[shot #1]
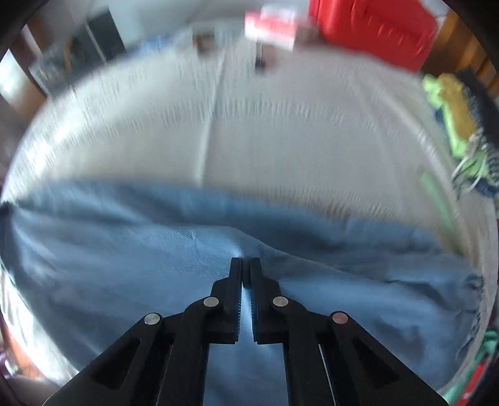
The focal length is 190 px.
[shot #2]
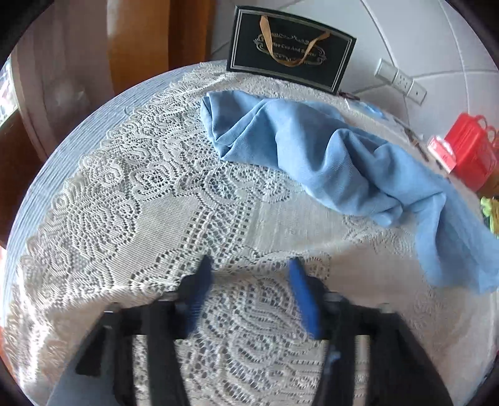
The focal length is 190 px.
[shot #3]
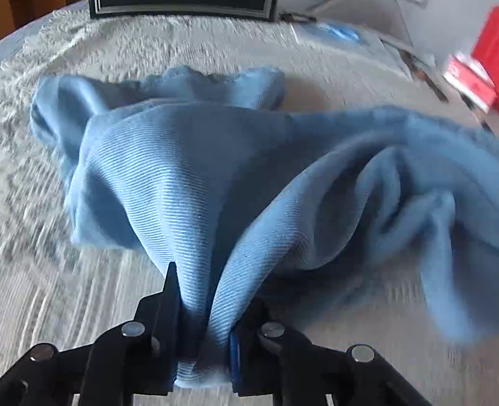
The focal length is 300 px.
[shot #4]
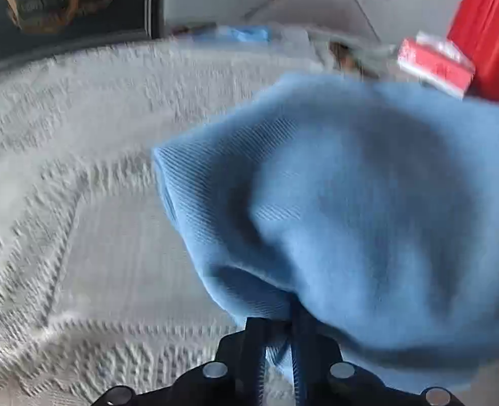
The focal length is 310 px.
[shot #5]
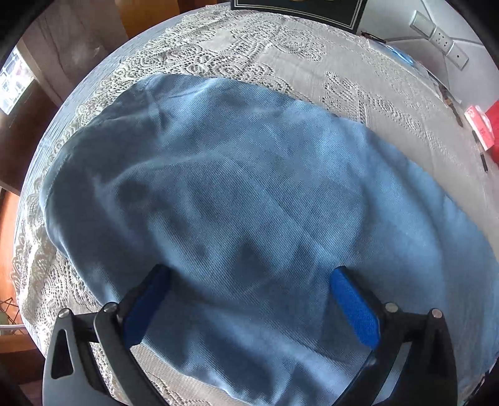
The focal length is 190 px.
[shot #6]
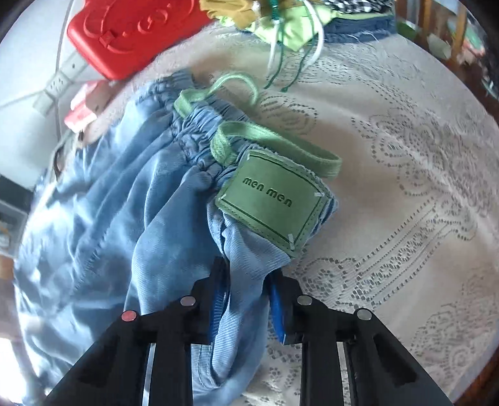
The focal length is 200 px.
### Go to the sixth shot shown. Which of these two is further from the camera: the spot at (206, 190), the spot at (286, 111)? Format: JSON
{"result": "spot at (286, 111)"}

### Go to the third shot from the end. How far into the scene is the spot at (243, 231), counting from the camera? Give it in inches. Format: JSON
{"result_in": 4.0}

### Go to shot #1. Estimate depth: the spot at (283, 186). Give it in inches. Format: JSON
{"result_in": 6.3}

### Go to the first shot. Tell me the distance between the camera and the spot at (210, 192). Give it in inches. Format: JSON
{"result_in": 6.3}

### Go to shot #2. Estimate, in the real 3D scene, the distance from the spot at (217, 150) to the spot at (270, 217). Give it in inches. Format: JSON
{"result_in": 3.6}

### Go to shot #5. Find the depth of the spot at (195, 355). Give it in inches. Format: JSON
{"result_in": 3.3}

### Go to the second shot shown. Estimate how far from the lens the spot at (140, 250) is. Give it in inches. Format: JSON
{"result_in": 4.9}

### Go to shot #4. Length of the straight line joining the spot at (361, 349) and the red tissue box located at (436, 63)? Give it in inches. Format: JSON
{"result_in": 17.8}

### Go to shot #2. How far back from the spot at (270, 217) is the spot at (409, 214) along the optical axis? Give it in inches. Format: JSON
{"result_in": 1.4}

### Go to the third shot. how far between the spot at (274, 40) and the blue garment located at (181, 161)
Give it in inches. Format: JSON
{"result_in": 12.2}

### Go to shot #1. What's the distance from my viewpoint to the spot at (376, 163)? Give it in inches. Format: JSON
{"result_in": 6.5}

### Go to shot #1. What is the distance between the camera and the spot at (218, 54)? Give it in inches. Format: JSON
{"result_in": 8.8}

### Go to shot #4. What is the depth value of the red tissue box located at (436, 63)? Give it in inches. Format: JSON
{"result_in": 14.8}

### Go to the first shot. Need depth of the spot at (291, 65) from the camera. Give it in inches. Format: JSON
{"result_in": 8.3}

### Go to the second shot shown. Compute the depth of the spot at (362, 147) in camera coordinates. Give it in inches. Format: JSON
{"result_in": 6.0}

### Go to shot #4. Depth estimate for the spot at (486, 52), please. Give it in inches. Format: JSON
{"result_in": 14.5}

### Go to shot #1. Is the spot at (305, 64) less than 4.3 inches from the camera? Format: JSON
{"result": false}

